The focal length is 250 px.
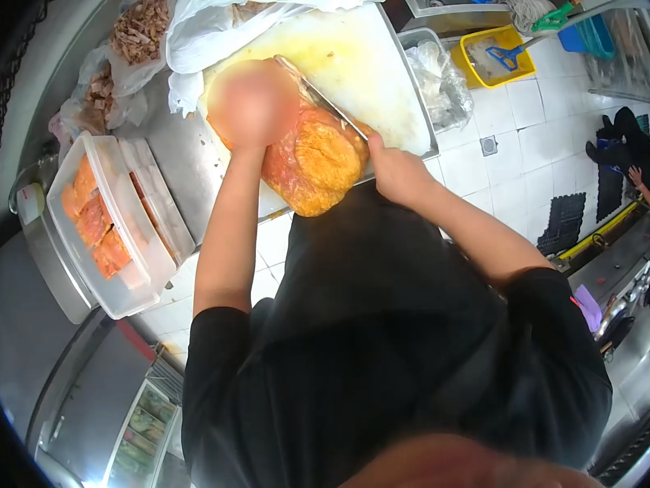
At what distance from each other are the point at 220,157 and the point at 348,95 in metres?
0.276

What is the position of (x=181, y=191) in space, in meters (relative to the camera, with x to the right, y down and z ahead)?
(-0.340, -0.118, 0.510)

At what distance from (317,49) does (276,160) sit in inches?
8.72

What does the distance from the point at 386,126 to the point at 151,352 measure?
287.8 cm

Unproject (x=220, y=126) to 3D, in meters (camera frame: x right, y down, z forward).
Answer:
(-0.174, -0.189, 0.351)

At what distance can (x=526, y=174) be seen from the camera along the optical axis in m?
1.182

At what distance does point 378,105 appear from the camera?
0.385 meters

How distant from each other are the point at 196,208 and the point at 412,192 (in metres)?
0.464

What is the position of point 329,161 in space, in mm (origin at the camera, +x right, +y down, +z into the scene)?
(6, -125, 365)

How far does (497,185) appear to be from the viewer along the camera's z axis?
1.254 m

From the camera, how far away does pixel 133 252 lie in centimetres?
33.3

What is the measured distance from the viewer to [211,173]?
0.486 m

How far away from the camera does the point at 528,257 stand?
24.6 centimetres

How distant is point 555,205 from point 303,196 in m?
1.978

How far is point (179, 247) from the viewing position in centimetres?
49.3

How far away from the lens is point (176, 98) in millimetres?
384

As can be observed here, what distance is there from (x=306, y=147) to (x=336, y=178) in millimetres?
67

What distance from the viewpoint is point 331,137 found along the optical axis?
0.353 metres
